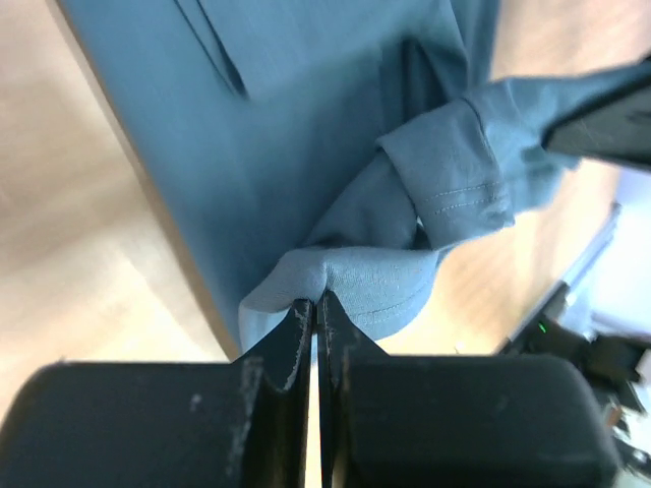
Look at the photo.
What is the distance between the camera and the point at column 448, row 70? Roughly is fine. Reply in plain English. Maybe 228 mm.
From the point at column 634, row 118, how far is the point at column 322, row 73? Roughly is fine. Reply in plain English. It comes to 148 mm.
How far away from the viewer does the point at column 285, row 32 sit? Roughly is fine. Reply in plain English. Its depth is about 165 mm.
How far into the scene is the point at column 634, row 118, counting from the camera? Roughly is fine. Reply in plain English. About 186 mm.
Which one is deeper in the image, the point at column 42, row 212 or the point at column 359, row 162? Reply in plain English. The point at column 359, row 162 is further away.
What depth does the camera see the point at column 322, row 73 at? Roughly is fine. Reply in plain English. The camera is 188 mm from the point at column 322, row 73.
